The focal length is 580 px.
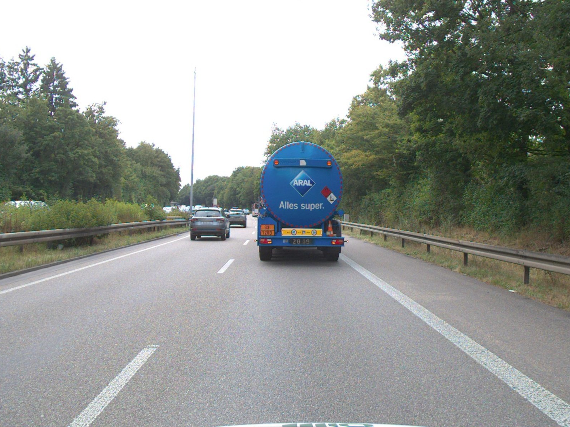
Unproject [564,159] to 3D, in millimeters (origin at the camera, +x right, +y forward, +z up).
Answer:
(9809, 19978, 1803)

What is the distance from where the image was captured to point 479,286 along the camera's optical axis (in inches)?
471

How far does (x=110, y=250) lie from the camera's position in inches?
815

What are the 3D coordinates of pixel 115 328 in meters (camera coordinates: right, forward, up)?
(-2.18, 7.49, -1.42)

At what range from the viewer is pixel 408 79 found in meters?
23.1

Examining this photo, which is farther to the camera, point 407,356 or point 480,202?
point 480,202

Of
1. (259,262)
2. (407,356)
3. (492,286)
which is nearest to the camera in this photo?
(407,356)

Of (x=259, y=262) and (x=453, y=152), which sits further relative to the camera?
(x=453, y=152)

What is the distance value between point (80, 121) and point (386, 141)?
134ft

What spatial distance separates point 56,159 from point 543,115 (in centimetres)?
5659

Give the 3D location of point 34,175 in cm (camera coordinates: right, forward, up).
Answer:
(-2715, 6298, 394)

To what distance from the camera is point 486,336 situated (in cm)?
711

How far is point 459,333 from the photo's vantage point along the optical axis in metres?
7.35

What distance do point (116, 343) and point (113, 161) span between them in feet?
241

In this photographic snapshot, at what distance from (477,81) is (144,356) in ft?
61.3

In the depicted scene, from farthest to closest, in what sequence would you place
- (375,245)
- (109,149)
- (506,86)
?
1. (109,149)
2. (375,245)
3. (506,86)

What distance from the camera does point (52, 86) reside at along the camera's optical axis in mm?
79648

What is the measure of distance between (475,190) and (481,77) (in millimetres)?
7031

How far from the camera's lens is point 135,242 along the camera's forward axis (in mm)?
24902

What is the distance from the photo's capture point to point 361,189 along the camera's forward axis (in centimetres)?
5493

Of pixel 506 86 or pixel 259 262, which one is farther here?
pixel 506 86

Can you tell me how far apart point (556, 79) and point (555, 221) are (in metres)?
5.96

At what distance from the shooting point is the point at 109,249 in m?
21.2
